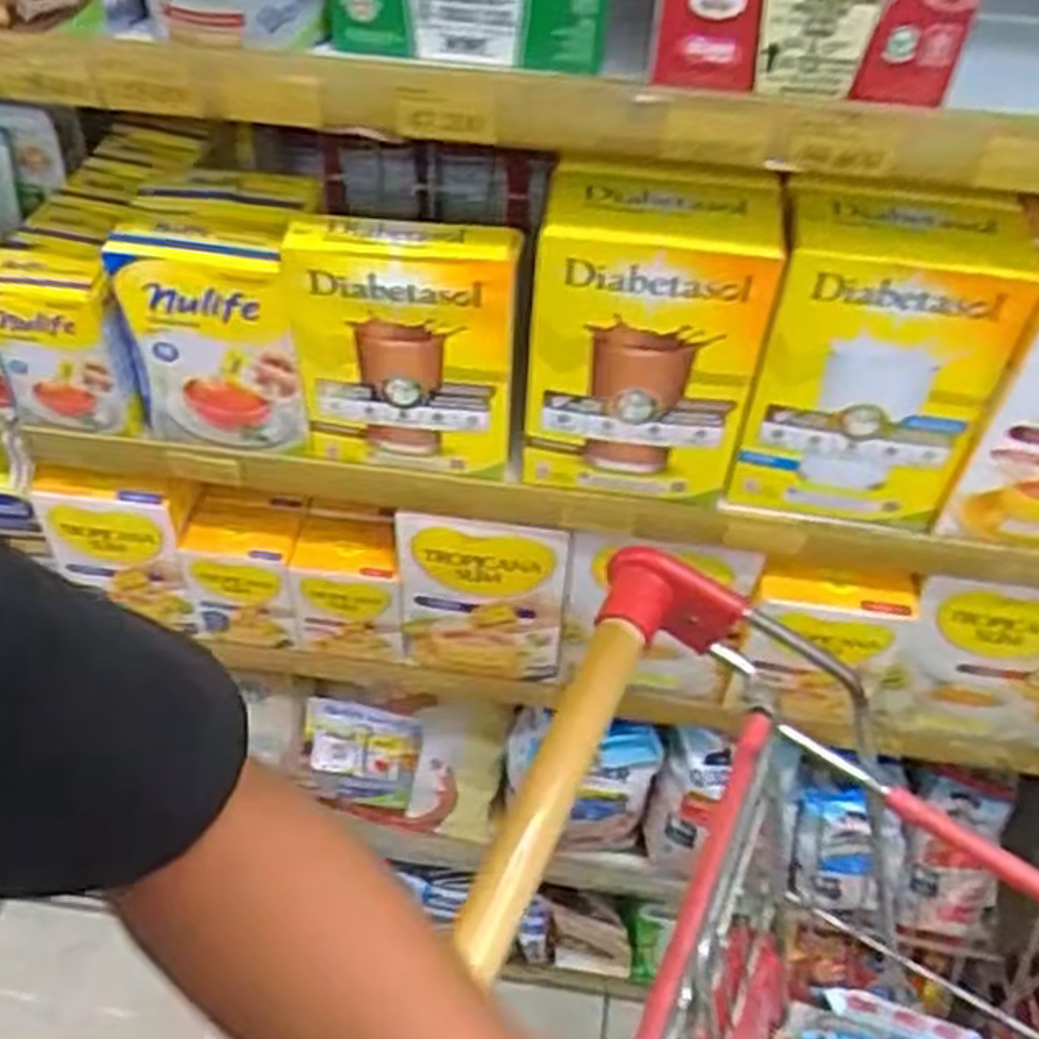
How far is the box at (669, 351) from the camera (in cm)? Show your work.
Edges: (655, 169), (655, 497)
Physical span ≈ 21.1 cm
Apparent span = 497 − 169 = 328 px
Focal length ≈ 1060 px
Depth = focal length × physical span ÷ apparent span = 1060 × 21.1 ÷ 328 = 68.2 cm
